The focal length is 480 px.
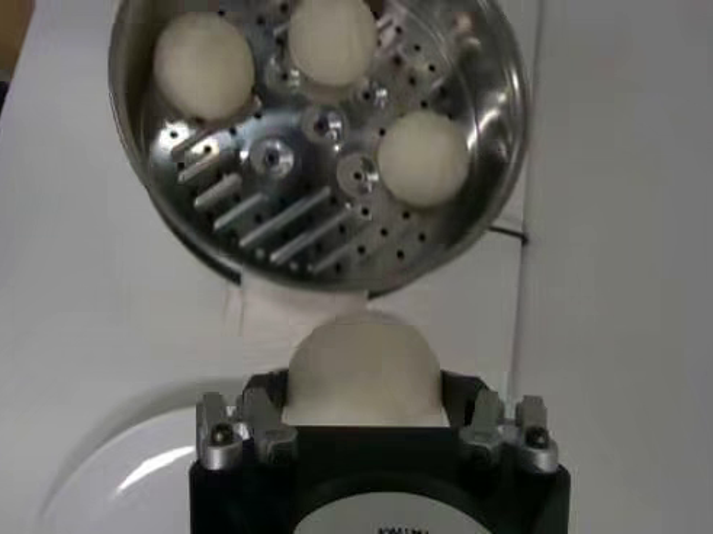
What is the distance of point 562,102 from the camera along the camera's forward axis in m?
0.580

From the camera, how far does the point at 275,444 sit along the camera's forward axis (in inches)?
5.61

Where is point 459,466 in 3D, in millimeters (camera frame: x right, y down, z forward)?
(31, 61, 145)

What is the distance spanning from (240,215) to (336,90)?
5.34 inches

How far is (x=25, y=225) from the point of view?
468 millimetres

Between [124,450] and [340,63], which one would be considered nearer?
[340,63]

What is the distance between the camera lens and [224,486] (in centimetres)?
13.4

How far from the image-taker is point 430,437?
153mm

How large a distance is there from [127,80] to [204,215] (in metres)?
0.105

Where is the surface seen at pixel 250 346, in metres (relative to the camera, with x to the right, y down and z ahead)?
(-0.112, 0.083, 0.496)

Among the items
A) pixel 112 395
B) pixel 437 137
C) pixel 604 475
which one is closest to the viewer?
pixel 437 137

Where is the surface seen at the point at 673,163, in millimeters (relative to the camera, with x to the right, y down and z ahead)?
(263, -86, 401)

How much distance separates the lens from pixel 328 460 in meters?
0.142

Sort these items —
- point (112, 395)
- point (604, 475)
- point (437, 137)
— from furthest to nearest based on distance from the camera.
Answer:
point (112, 395) → point (604, 475) → point (437, 137)

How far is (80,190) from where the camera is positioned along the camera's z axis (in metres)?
0.486

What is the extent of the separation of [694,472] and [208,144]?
0.422 meters

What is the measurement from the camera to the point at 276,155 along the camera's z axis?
1.258ft

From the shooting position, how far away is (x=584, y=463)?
0.428m

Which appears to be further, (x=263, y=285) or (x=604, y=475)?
(x=604, y=475)

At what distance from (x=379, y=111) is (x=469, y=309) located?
0.261 meters

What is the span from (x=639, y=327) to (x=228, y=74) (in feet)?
1.263

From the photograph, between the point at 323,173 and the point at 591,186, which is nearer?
the point at 323,173

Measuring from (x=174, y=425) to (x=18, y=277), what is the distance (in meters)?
0.216
